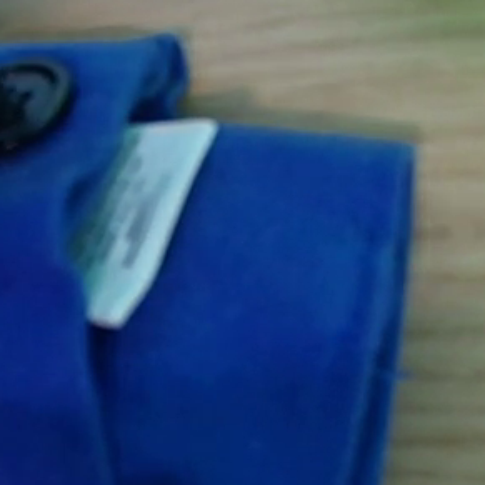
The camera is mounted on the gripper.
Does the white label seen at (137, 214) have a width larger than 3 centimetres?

Nope

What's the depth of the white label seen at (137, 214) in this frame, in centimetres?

Approximately 10 centimetres.

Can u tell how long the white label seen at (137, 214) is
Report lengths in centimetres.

3 centimetres end to end.

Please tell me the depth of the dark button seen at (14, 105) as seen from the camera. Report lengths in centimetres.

The camera is 11 centimetres from the dark button seen at (14, 105).

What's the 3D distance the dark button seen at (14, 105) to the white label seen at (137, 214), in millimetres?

I get 27 millimetres.

